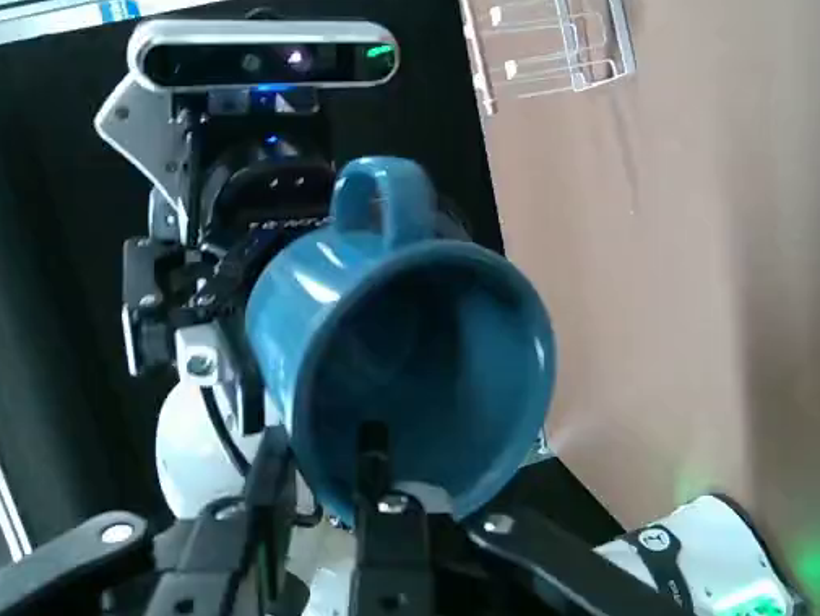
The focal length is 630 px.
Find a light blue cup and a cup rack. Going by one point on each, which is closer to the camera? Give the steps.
Light blue cup: pixel (411, 330), depth ~ 19.4 cm
Cup rack: pixel (551, 34), depth ~ 91.8 cm
Comparison: 19.4 < 91.8
Answer: light blue cup
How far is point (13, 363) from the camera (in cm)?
125.5
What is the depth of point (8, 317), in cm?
124.4
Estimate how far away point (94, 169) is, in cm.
125.7
